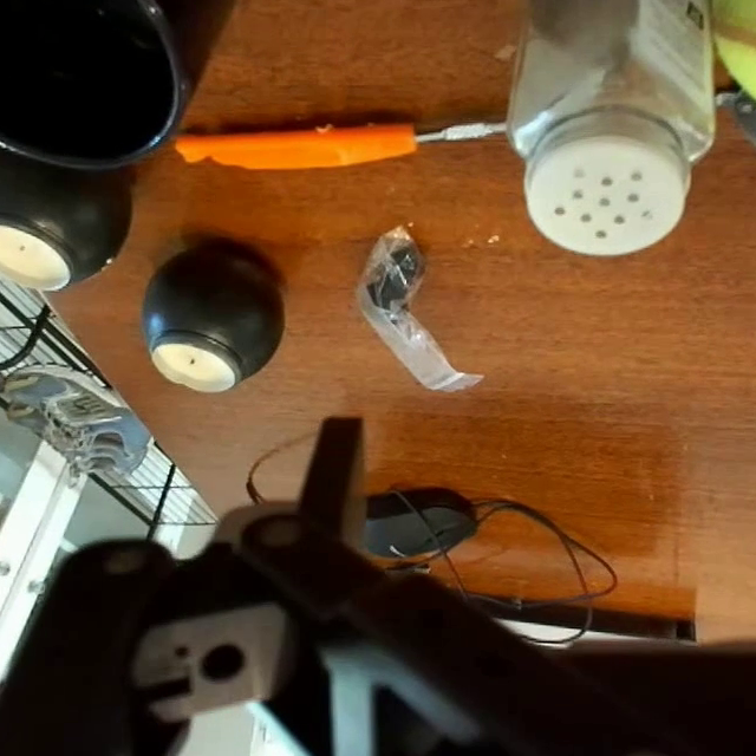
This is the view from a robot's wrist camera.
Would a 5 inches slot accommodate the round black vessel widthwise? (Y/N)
Y

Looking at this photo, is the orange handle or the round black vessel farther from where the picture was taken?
The round black vessel

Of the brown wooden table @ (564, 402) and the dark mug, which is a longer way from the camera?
The brown wooden table

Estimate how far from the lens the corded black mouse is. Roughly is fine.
About 24 inches

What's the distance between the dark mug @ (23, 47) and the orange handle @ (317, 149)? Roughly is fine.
About 5 inches

